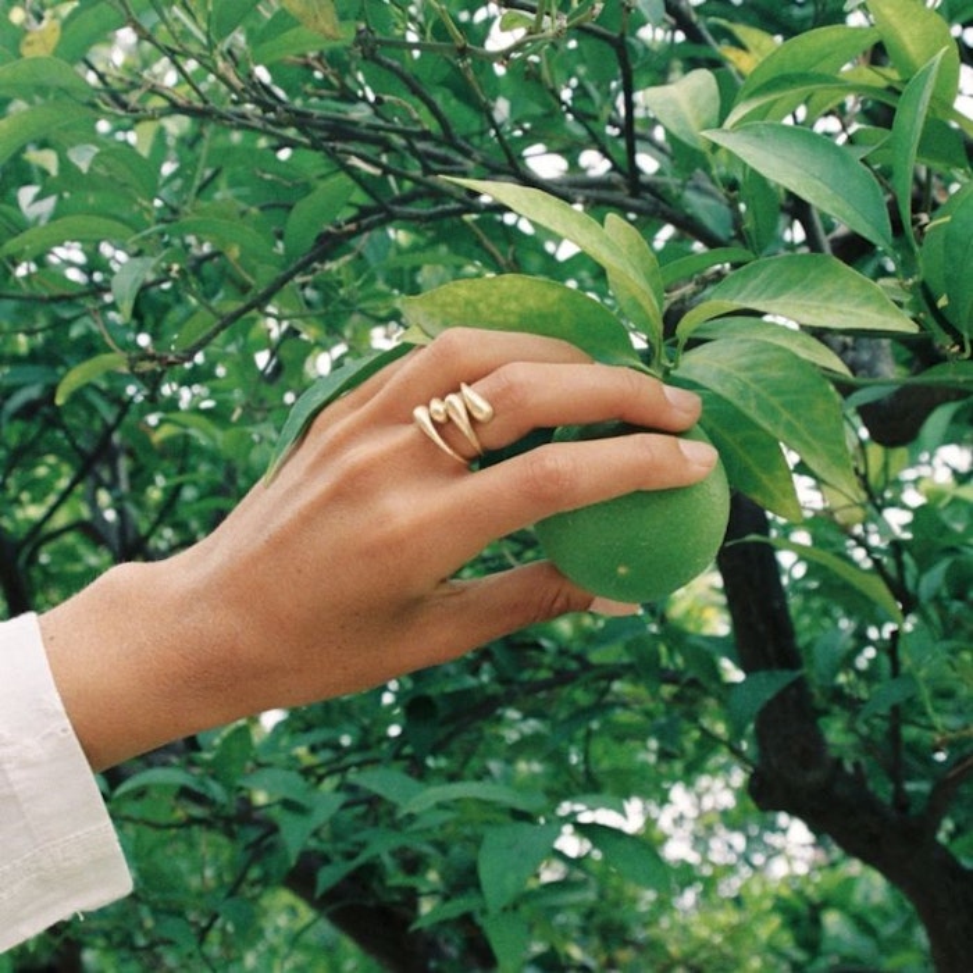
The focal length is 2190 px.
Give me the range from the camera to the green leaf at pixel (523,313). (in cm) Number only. 68.5
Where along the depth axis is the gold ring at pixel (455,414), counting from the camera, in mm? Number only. 667
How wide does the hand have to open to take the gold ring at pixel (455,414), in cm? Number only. 2.4
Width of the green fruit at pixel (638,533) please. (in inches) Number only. 2.4
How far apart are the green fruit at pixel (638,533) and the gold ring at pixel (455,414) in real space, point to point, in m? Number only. 0.078
